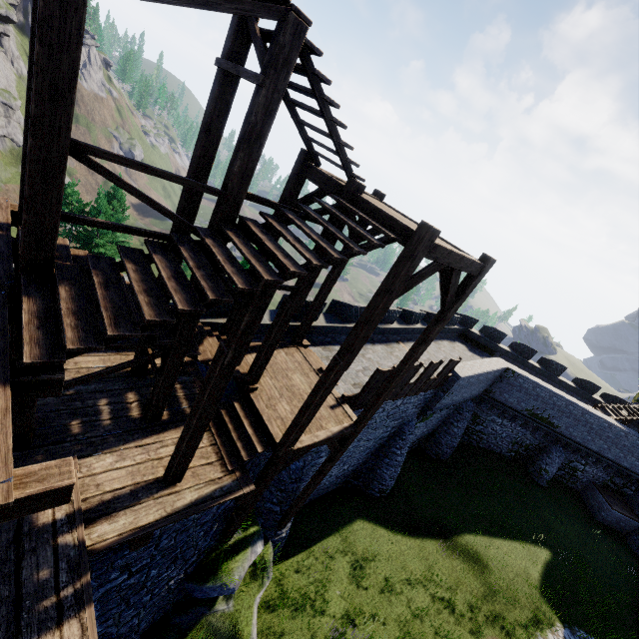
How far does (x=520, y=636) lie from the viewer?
14.0 metres

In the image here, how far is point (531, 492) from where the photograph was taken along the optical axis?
922 inches

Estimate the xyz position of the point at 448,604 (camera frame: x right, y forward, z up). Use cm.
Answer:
(587, 1452, -1295)

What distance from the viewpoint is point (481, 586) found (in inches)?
623

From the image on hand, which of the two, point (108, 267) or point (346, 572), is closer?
point (108, 267)

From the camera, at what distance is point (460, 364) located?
1784 centimetres

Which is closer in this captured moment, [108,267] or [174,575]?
[108,267]

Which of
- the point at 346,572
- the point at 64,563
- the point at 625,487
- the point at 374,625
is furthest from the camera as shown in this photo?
the point at 625,487

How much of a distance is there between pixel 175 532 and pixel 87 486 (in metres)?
2.48

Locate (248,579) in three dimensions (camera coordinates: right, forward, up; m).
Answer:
(-2.39, 10.70, -8.71)

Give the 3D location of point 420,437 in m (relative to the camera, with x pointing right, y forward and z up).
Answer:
(7.47, 23.56, -8.73)

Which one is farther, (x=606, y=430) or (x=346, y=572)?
(x=606, y=430)

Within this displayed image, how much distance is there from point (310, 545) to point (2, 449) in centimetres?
1518

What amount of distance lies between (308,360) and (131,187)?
8152 mm

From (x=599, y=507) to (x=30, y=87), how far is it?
37051 mm

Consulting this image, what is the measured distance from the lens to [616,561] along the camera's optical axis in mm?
21156

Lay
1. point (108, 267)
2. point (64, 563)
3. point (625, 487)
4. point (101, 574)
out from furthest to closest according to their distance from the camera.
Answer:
1. point (625, 487)
2. point (101, 574)
3. point (64, 563)
4. point (108, 267)

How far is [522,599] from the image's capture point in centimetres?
1566

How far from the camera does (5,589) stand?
14.5 feet

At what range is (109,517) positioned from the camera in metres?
5.69

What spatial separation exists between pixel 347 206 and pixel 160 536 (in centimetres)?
792

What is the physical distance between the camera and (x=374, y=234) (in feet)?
31.9

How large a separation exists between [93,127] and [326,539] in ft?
335
